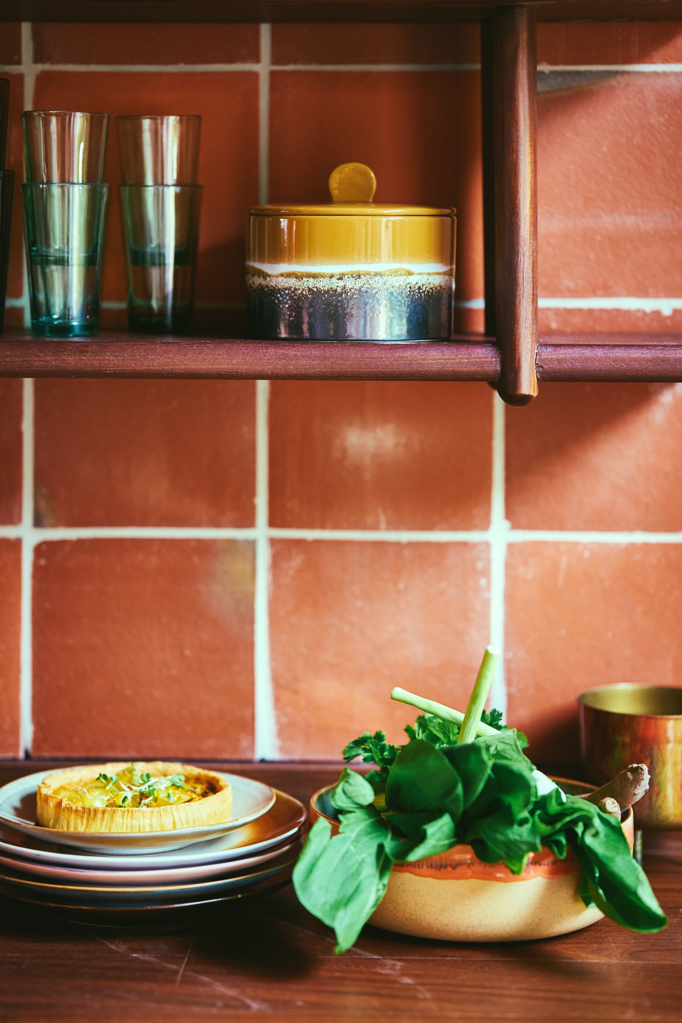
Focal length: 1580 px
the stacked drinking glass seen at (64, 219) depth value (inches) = 41.5
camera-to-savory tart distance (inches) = 41.3
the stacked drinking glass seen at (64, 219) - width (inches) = 2.1
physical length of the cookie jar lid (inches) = 5.5
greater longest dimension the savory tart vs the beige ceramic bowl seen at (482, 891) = beige ceramic bowl
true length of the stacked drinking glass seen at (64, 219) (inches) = 5.9
